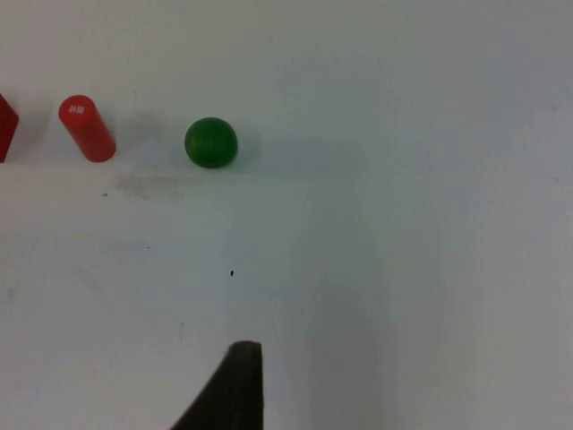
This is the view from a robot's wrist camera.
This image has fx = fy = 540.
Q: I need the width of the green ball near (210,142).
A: Approx. 4.3 cm.
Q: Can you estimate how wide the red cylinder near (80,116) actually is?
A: Approx. 2.7 cm.
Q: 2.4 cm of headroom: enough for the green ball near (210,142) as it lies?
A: No.
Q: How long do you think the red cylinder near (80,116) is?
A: Approx. 6.2 cm.
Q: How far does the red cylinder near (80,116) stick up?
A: Approx. 6.1 cm.
